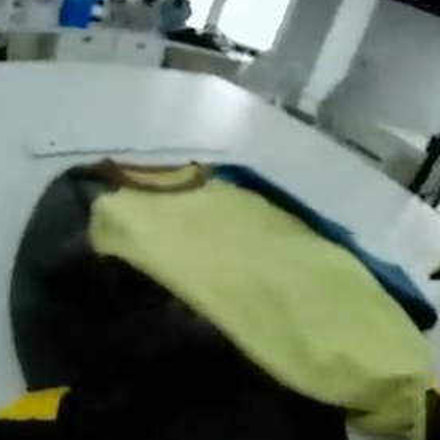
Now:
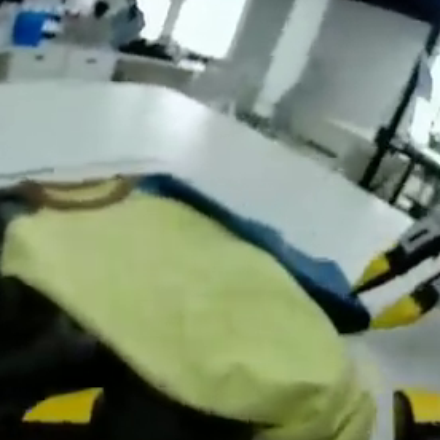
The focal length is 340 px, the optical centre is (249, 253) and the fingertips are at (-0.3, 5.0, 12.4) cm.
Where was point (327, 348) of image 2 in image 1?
[412, 342]
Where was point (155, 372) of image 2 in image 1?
[262, 356]
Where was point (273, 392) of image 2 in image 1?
[369, 381]
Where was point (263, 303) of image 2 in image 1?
[351, 297]
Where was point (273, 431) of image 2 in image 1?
[365, 417]
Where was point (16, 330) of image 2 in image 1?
[119, 311]
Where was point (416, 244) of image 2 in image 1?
out of view
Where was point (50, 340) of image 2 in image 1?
[159, 321]
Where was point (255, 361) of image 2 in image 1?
[353, 350]
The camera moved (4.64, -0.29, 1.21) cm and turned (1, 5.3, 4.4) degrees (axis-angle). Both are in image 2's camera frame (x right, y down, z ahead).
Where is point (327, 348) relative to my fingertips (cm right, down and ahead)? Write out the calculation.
In image 1: (412, 342)
Lens distortion: too large to triangulate
Depth by eye ≈ 20.4 cm
Right of the camera ≈ 4.9 cm
Down from the camera ≈ 6.0 cm
Offset = (right, down, depth) - fingertips = (4.9, 6.0, 20.4) - (-0.3, 5.0, 12.4) = (5.2, 1.0, 8.0) cm
Would the fingertips close on that exact spot? no
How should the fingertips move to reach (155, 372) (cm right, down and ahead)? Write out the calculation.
In image 1: (262, 356)
Lens distortion: too large to triangulate
Depth by eye ≈ 17.1 cm
Right of the camera ≈ -5.1 cm
Down from the camera ≈ 6.4 cm
Offset = (right, down, depth) - fingertips = (-5.1, 6.4, 17.1) - (-0.3, 5.0, 12.4) = (-4.8, 1.4, 4.7) cm
Would the fingertips close on that exact spot? no
